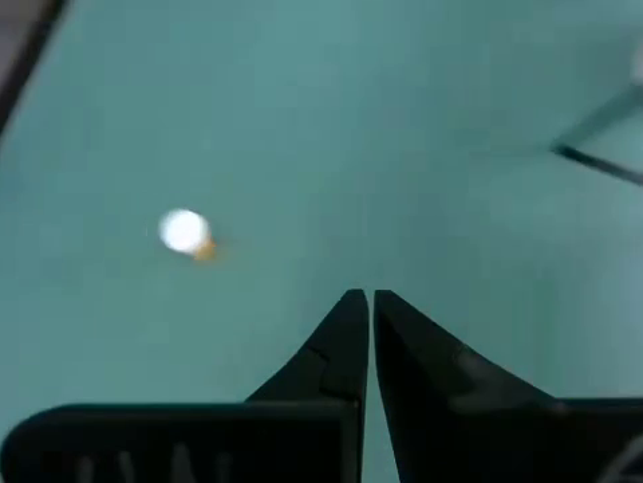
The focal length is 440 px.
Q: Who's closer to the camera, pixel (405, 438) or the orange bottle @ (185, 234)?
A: pixel (405, 438)
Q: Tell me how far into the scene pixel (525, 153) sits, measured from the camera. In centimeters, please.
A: 38.8 cm
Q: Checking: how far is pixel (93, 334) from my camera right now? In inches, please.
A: 12.7 in
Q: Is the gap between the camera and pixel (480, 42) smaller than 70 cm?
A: yes
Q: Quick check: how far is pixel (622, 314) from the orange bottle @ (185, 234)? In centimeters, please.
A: 36.9 cm
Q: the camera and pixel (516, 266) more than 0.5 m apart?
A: no
